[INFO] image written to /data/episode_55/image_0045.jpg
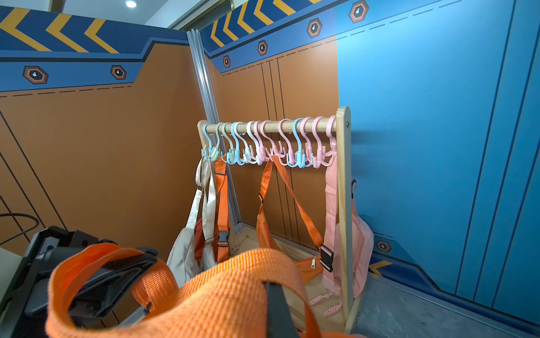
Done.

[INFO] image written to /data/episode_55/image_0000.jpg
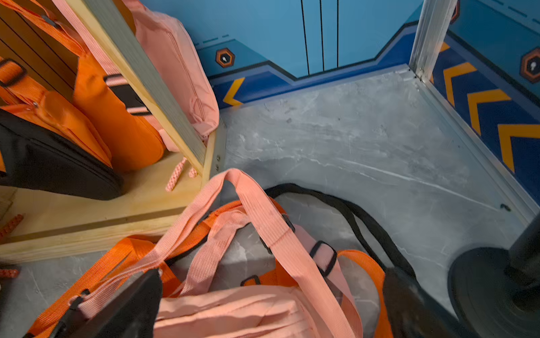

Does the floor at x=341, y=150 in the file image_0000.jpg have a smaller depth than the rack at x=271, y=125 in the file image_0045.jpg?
yes
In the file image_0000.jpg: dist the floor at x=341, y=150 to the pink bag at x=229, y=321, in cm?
~31.5 cm
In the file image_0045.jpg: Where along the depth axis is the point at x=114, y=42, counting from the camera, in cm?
~63.7 cm
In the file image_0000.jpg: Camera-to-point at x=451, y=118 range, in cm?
~44.5 cm
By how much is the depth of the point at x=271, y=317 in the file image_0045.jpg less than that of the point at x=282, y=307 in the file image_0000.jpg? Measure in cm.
17.5 cm
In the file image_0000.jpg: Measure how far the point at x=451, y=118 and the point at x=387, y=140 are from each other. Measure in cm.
~15.6 cm
